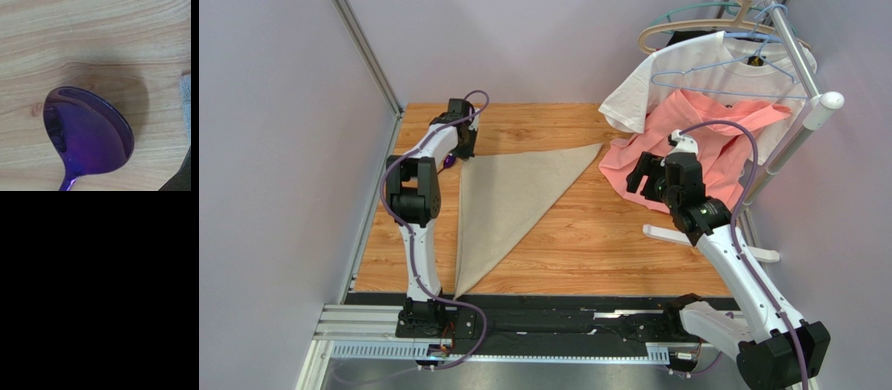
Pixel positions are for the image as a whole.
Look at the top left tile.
how far away is the spot at <10, 105> from the camera in this shot
Measure in centimeters.
19.9
what is distance of the spoon at <88, 132> to the camera
Measure in centimeters.
16.5
how far apart the spot at <10, 105> and the spoon at <88, 132>
Measure in centimeters.
4.9
How far is the spot at <78, 168> from where the picture was taken (centimeters)?
18.6
distance from the spot at <78, 168> to the spot at <49, 170> (centimeters)?
2.4
Looking at this photo, what's the depth of the spot at <49, 170> (centimeters)?
20.6
